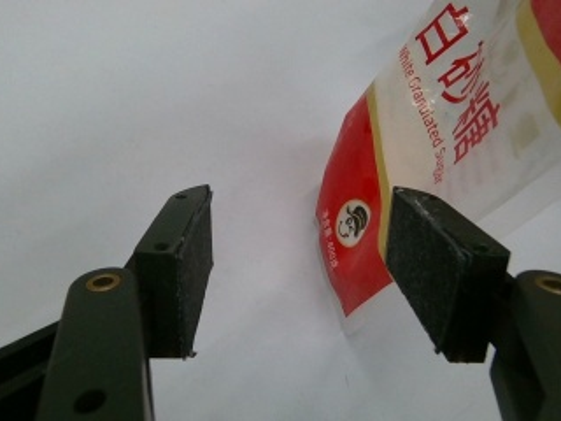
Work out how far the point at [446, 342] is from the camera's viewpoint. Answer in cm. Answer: From the viewpoint of this photo, the point at [446, 342] is 7.9 cm away.
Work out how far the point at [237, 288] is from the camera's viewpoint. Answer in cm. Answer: From the viewpoint of this photo, the point at [237, 288] is 18.8 cm away.
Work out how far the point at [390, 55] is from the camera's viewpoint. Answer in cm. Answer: From the viewpoint of this photo, the point at [390, 55] is 32.6 cm away.
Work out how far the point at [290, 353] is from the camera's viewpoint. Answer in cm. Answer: From the viewpoint of this photo, the point at [290, 353] is 17.9 cm away.
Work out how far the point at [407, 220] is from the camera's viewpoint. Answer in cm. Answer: From the viewpoint of this photo, the point at [407, 220] is 9.6 cm away.
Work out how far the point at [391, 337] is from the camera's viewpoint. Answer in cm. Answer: From the viewpoint of this photo, the point at [391, 337] is 19.7 cm away.
